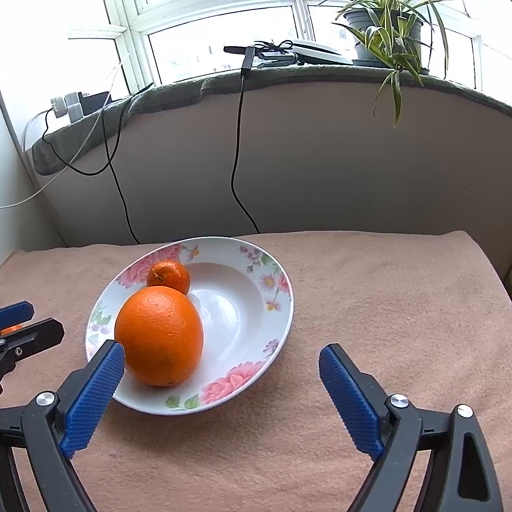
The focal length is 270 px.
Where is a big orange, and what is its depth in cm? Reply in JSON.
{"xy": [159, 331], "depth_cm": 15.8}
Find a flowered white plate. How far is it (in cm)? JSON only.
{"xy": [240, 293], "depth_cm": 23.6}
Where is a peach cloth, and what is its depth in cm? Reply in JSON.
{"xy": [255, 478], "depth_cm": 12.8}
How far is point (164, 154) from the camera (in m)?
0.40
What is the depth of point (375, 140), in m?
0.32
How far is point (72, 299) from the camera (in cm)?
29.9
